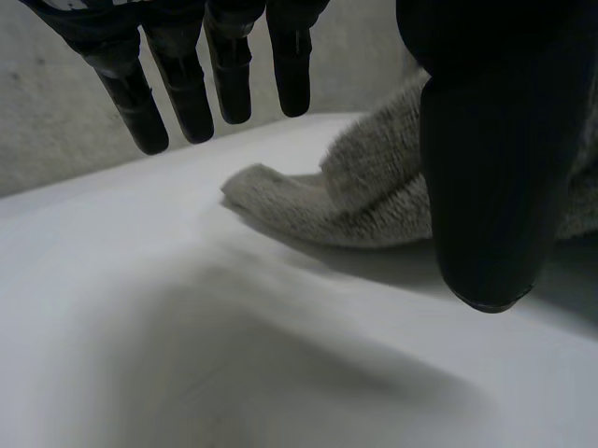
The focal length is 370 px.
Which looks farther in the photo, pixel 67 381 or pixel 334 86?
pixel 334 86

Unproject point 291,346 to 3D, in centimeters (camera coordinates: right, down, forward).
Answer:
(-0.4, 5.4, 16.4)

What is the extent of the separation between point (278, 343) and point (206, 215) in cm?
18.7

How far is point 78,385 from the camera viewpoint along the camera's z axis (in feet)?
0.501

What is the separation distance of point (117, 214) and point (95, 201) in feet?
0.245

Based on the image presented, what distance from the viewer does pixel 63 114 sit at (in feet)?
1.783

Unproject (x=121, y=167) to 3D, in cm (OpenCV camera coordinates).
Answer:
(-28.7, -9.6, 58.9)

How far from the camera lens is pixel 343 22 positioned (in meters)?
0.915

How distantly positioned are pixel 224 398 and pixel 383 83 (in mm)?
1123

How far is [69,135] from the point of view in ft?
1.818

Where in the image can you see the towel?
[280, 201]

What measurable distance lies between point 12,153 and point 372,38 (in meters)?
0.888

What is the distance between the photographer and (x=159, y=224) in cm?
31.6

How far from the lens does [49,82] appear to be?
52.5 centimetres

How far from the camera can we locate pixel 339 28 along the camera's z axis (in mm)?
913

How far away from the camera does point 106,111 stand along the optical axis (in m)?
0.584

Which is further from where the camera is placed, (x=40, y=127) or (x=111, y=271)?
(x=40, y=127)
